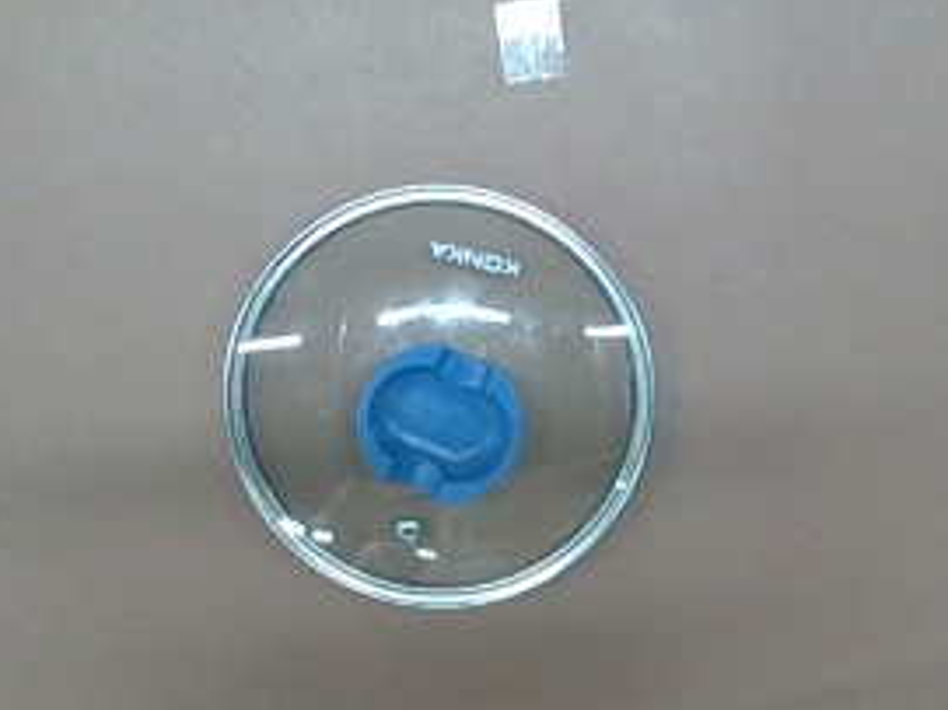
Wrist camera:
Please say whether the lid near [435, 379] is too wide for gripper fingers that open to 10 in. Answer yes or no.
Answer: No.
what's the camera-frame offset from the lid near [435, 379] to the small white scrap near [529, 26] (left/right, up/down, forward/back)? Answer in inches.
Answer: 1.4 to the right, 5.4 up, 0.9 forward
